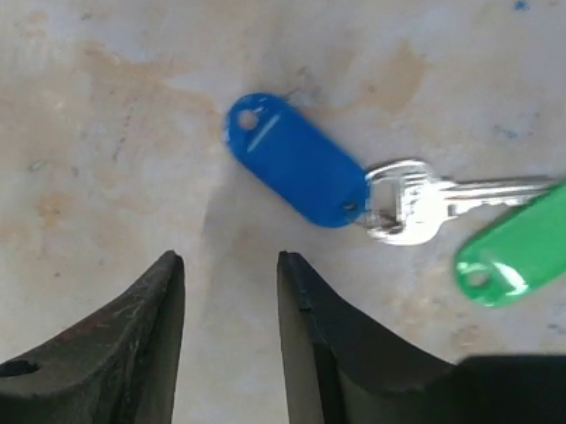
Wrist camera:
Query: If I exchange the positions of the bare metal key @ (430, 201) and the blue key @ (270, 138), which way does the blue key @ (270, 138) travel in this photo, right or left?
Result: right
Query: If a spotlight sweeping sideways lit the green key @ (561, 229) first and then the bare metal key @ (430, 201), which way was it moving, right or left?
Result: left
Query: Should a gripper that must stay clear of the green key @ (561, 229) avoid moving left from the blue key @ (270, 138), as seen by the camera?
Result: no
